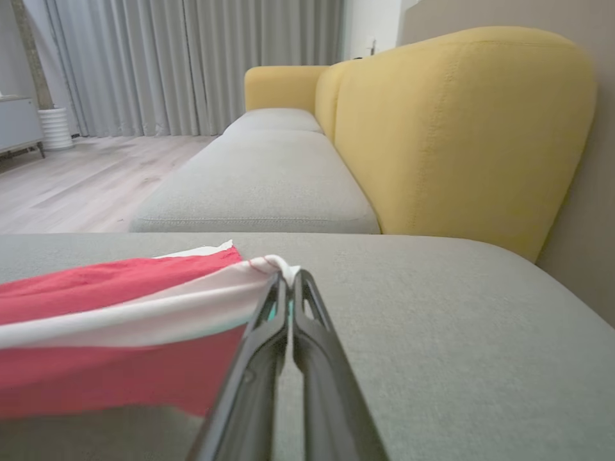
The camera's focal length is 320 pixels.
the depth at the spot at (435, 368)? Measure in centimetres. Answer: 26.6cm
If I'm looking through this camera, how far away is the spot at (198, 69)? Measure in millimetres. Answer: 3460mm
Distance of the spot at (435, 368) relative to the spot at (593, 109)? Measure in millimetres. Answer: 564mm
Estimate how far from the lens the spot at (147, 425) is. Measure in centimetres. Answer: 20.4cm
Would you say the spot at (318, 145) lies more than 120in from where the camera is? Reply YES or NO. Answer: NO
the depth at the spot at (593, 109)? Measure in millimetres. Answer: 552mm
